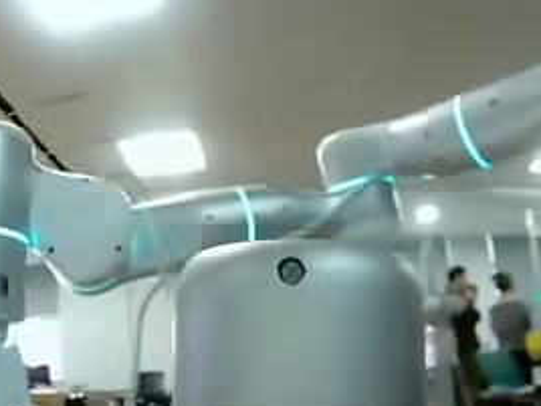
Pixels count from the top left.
The range from the camera to the point at 83,144 is 3.05 m.
The point at 497,243 lies at a distance from the point at 378,63 of about 3.00 m.
Checking the point at 174,170 against the point at 505,249, the farther from the camera turns out to be the point at 505,249.
The point at 321,283 sits 0.07 m from the camera.
The point at 441,75 appears at a camera distance of 2.61 m.
The point at 83,144 lies at a distance from the point at 441,75 of about 2.57 m.
